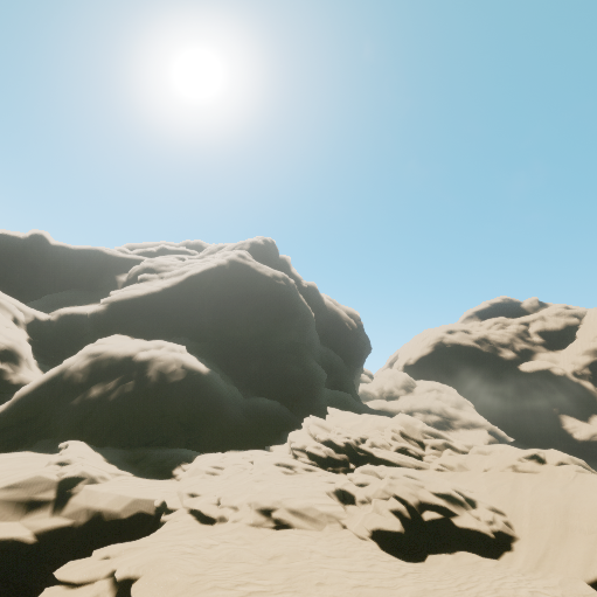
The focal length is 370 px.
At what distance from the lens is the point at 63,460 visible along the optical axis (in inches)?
681

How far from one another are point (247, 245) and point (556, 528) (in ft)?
163

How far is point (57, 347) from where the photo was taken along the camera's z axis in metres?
32.5

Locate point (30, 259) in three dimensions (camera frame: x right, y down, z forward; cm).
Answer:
(-3298, -491, 4777)

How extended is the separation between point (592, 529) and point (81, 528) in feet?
52.6

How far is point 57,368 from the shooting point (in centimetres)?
2446

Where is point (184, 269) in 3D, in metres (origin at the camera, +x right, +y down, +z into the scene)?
(-12.78, -3.38, 42.66)

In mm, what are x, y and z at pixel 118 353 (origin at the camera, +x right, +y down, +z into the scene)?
(-11904, 3575, 25918)

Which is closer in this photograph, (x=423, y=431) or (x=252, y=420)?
(x=423, y=431)

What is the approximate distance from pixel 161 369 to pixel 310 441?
1096 centimetres

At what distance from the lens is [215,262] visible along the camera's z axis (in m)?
44.0

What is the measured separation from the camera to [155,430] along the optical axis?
2336 centimetres

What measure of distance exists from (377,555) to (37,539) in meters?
11.6

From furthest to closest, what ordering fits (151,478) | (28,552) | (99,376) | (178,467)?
(99,376), (178,467), (151,478), (28,552)

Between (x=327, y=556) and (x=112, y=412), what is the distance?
16967 millimetres

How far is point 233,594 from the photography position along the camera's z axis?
6.35m

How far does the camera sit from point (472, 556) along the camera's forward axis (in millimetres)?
10433

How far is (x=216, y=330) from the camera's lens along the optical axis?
1549 inches

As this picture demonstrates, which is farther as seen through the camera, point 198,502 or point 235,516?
point 198,502

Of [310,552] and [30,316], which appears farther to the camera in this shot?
[30,316]

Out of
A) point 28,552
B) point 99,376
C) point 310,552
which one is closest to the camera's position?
point 310,552

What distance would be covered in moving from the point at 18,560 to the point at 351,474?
11387mm

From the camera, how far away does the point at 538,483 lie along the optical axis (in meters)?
13.3
